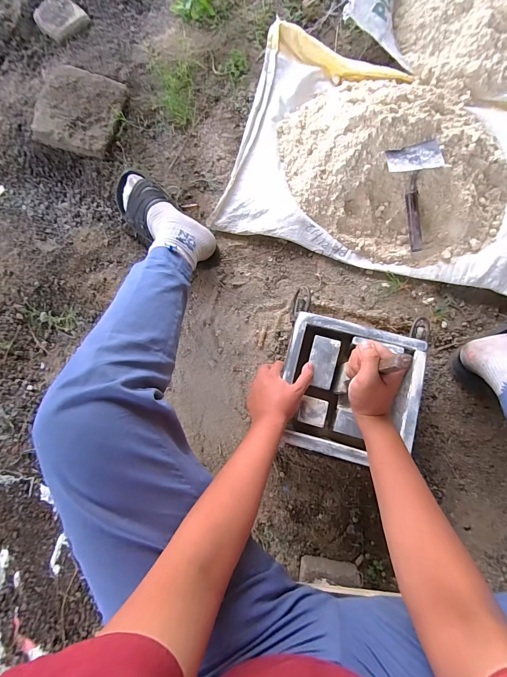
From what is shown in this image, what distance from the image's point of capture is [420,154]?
25.81 inches

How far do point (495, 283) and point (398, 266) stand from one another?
20.1 centimetres

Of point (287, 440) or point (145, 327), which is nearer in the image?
point (145, 327)

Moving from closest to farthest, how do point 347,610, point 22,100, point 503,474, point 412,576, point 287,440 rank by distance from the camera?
point 412,576, point 347,610, point 287,440, point 503,474, point 22,100

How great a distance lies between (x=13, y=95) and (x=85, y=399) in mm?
1029

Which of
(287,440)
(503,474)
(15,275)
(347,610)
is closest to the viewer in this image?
(347,610)

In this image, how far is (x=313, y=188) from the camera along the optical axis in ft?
2.315

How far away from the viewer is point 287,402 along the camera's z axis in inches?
21.05

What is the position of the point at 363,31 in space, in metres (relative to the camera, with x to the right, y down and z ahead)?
(0.282, -0.786, 0.797)

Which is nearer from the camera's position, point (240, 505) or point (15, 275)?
point (240, 505)

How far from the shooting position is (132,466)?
0.358m

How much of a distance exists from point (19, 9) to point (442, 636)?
1605 mm

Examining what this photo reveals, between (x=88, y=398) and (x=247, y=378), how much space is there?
39.3 centimetres

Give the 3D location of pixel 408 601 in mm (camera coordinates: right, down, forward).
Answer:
(180, 305, 362)

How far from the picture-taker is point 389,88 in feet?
2.315

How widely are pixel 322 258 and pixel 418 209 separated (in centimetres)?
23.1

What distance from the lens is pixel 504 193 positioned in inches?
28.07

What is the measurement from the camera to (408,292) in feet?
2.330

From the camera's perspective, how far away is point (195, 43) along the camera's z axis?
804mm

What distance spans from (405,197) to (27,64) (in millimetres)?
1100

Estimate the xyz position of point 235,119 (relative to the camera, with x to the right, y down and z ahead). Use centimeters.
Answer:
(-4.5, -55.4, 78.9)

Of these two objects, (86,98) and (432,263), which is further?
(86,98)

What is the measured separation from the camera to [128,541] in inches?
13.87
